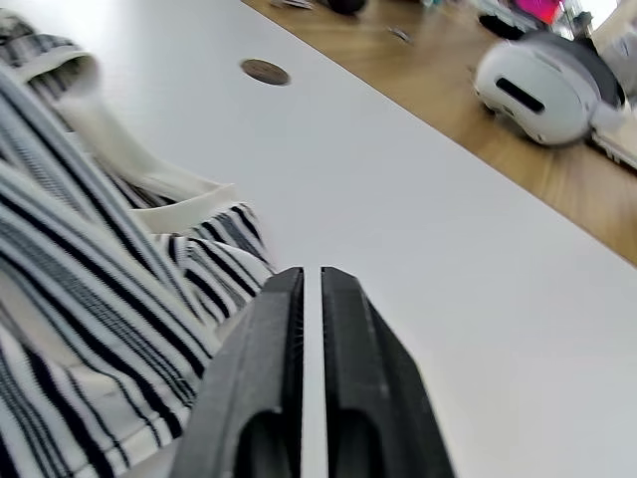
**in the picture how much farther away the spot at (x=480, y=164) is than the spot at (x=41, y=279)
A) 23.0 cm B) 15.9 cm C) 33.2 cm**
A

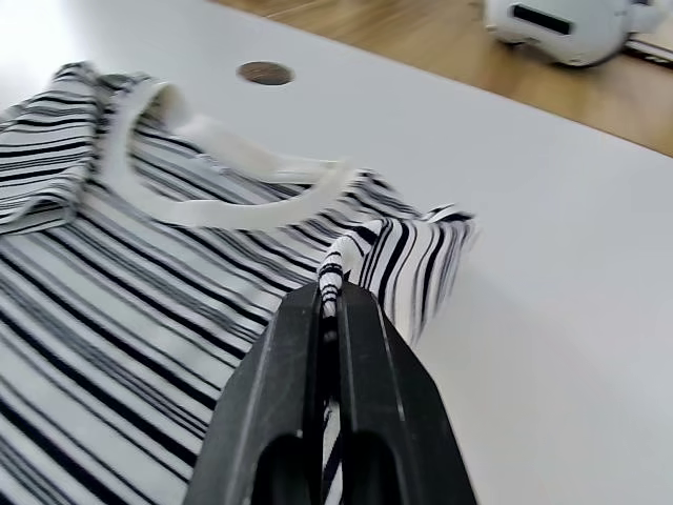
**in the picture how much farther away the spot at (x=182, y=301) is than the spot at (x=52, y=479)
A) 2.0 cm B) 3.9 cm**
B

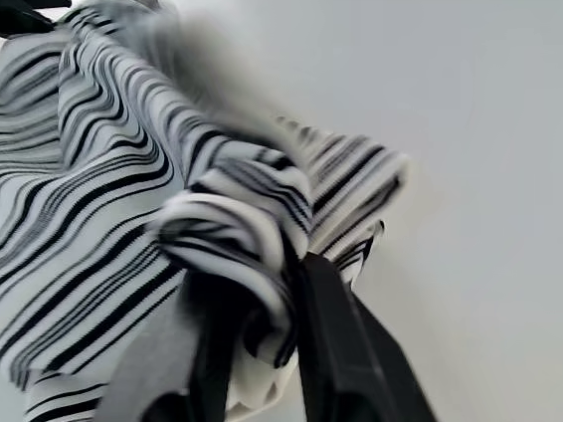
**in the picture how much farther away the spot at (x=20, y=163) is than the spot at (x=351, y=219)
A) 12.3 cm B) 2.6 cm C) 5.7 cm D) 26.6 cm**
C

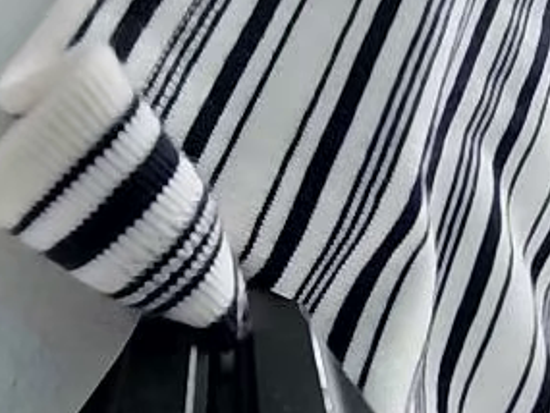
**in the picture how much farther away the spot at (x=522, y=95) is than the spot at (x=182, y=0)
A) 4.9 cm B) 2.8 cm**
A

